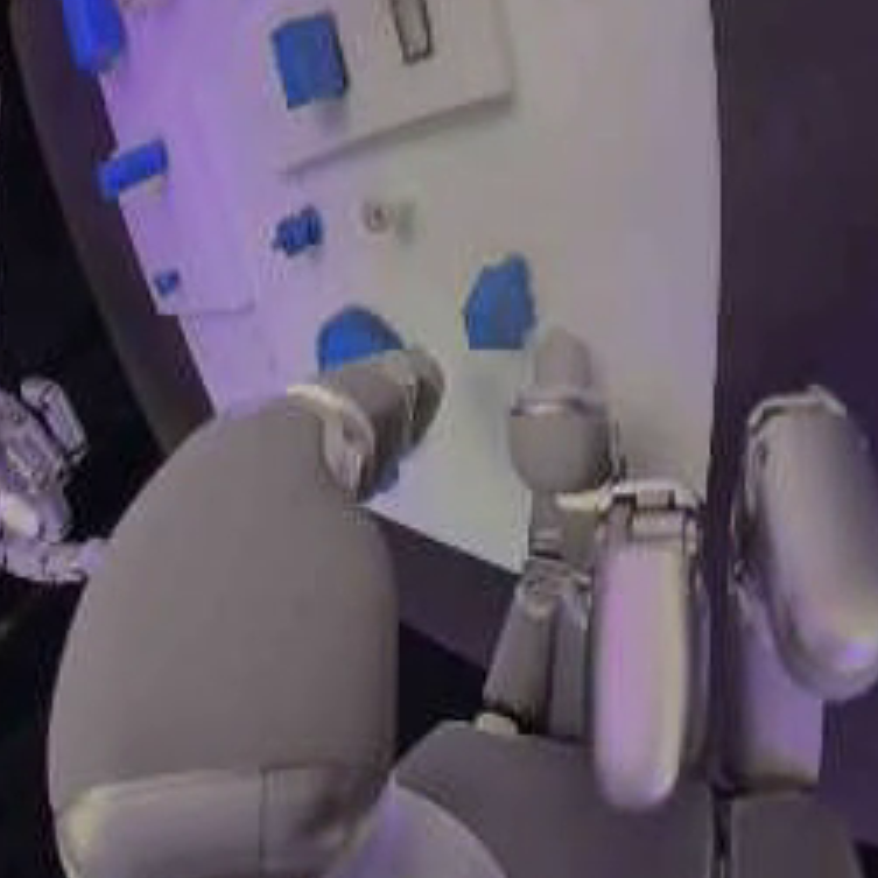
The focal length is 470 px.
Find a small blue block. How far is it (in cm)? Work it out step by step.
Pixel: (306, 50)
Opposite edges: (300, 18), (319, 100)
Size in the image = √((319 − 300)² + (100 − 18)²) = 84 px
Real size ≈ 2.3 cm
Distance = focal length × real size / size in the image = 470 × 2.3 / 84 = 12.9 cm
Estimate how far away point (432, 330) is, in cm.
17.7
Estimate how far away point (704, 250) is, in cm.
10.8
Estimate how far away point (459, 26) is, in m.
0.106
